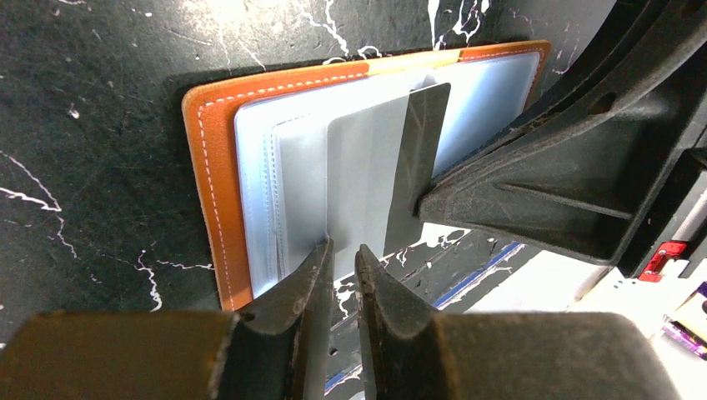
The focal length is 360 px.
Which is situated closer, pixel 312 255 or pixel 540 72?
pixel 312 255

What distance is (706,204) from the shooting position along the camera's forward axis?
0.382 feet

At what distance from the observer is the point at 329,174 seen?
0.420 ft

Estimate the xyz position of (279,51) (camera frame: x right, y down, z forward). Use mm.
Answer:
(-19, -43, 100)

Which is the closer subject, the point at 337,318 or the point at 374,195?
the point at 374,195

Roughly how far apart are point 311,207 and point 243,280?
39mm

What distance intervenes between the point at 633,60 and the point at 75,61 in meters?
0.157

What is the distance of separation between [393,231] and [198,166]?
0.324 ft

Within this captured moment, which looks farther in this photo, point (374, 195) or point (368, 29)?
point (374, 195)

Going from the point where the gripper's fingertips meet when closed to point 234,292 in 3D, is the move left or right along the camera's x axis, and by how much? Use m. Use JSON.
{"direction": "left", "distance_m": 0.041}

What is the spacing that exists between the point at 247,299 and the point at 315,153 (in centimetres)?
6.8

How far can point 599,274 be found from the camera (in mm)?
686

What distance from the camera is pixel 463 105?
150 millimetres

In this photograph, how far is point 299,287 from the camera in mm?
93

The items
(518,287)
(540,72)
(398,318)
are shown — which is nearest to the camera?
(398,318)

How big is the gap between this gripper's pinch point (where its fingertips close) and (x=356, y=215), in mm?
14

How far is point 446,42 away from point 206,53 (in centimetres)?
8.7

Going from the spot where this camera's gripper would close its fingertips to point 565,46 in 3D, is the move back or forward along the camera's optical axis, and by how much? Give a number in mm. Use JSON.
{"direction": "forward", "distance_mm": 30}

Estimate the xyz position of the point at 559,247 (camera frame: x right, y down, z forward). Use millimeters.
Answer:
(89, 19, 150)

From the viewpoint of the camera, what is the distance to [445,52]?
0.131m

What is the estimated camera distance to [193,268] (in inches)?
4.99

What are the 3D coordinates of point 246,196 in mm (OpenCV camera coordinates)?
(-32, -2, 115)

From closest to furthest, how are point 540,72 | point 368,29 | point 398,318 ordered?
point 398,318 → point 368,29 → point 540,72

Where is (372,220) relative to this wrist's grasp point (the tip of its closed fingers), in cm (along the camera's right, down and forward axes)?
(1.3, -1.0, 0.8)

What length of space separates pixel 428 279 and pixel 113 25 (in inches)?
8.84

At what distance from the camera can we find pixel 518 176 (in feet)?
0.473

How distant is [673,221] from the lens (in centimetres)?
12.0
